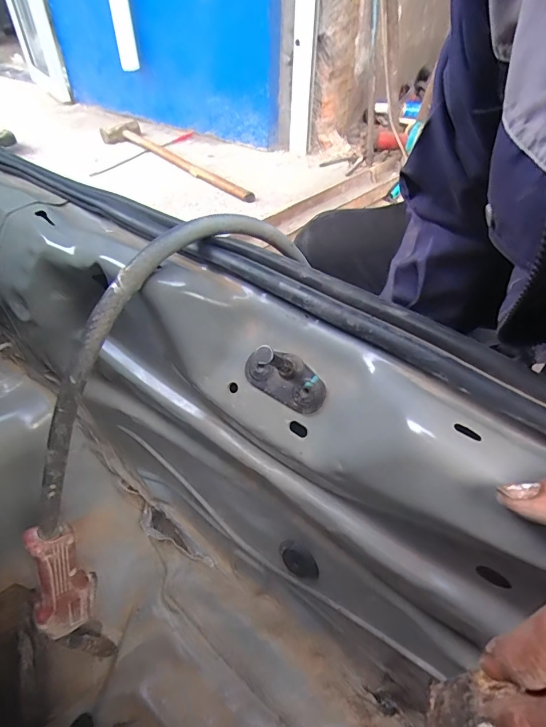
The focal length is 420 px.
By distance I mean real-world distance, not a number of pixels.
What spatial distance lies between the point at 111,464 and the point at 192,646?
0.831 feet

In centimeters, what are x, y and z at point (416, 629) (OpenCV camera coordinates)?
(11.5, 21.4, 33.9)

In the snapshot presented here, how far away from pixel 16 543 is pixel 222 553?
28.4 centimetres

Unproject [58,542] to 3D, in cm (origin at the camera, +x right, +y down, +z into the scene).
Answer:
(-18.8, 15.8, 37.0)

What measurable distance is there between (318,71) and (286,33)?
0.557 feet

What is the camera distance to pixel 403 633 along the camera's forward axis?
1.158 feet

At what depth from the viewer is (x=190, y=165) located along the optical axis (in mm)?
1603

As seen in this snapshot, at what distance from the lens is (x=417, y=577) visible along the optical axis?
0.30 metres

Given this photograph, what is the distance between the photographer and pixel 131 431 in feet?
1.66

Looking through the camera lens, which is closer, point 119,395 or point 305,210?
point 119,395

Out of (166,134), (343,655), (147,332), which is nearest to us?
(147,332)

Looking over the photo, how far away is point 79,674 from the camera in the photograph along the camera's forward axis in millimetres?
519

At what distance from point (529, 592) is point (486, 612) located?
4.0 cm

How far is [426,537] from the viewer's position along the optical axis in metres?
0.27

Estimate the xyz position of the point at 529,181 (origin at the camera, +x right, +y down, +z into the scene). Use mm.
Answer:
(134, -95, 220)

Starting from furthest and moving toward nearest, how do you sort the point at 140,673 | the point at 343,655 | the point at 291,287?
1. the point at 140,673
2. the point at 343,655
3. the point at 291,287

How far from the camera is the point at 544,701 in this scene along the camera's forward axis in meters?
0.16

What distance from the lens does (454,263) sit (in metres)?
0.41

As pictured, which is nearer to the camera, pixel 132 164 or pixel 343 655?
pixel 343 655

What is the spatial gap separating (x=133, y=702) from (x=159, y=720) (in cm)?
3.6

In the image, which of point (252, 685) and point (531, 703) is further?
point (252, 685)

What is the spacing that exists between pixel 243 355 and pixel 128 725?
468 mm

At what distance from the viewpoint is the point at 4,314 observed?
0.43 meters
